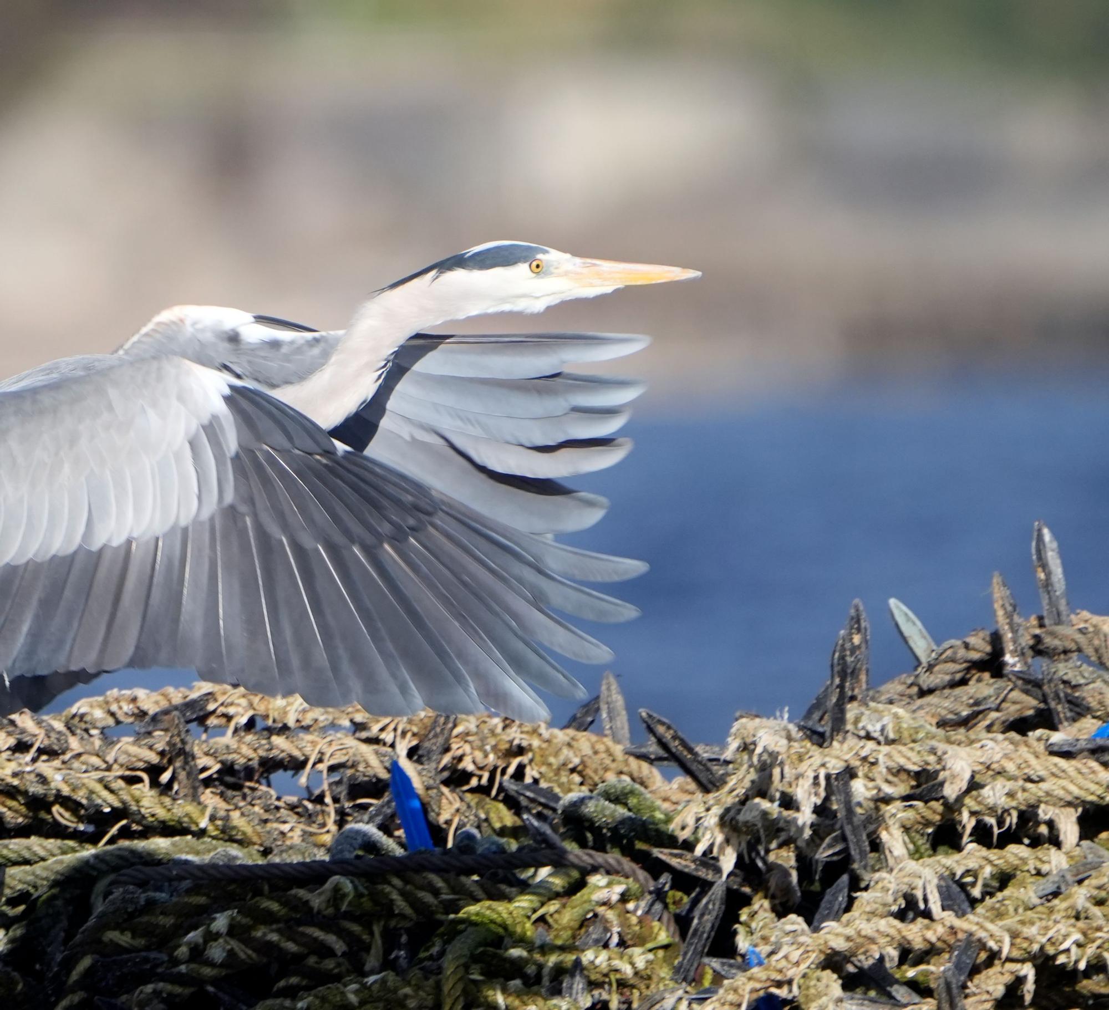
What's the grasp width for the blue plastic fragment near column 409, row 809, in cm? Approximately 2.3 cm
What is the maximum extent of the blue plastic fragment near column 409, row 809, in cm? Approximately 7.8 cm
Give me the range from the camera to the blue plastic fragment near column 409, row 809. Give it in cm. Approximately 178.7 cm
